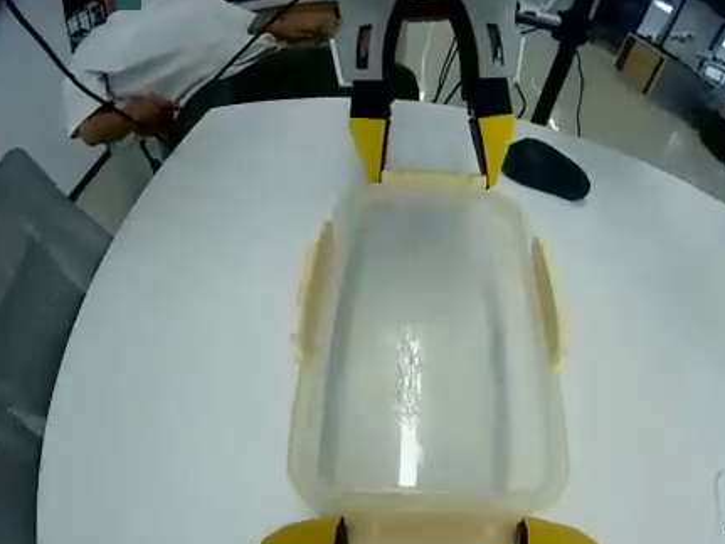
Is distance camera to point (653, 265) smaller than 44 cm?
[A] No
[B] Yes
B
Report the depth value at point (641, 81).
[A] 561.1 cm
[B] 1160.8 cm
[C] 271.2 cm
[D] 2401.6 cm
C
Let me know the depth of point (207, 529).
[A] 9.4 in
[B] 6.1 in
B
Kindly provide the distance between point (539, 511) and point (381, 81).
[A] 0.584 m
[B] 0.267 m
B
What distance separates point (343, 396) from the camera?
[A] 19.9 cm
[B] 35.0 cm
A
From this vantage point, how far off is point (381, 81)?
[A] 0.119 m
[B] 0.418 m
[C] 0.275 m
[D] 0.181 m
D
